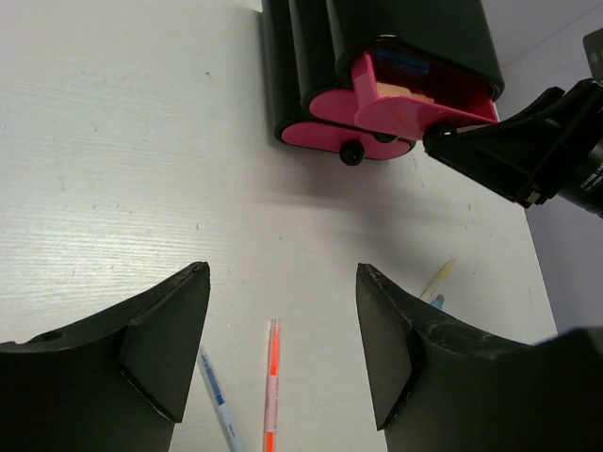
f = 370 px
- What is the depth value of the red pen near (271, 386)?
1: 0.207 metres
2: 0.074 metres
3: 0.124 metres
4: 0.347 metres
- 4
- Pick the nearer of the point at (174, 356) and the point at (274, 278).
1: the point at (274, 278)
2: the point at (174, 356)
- 2
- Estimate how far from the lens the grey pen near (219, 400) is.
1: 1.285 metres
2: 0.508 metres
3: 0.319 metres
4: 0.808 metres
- 3
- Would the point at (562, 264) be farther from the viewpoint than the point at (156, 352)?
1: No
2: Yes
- 2
